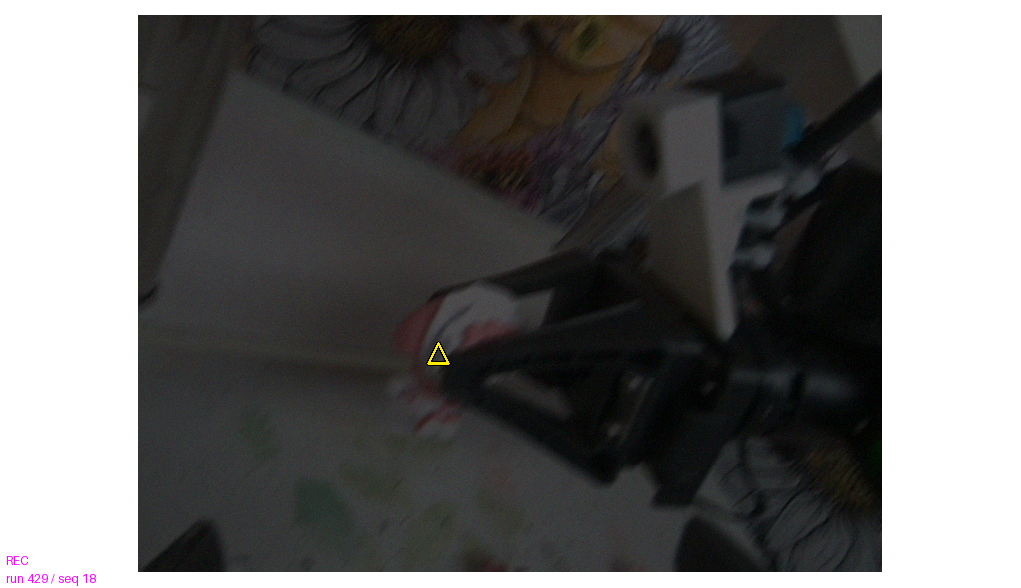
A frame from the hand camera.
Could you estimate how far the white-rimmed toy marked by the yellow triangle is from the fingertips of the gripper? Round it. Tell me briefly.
approx 3 inches
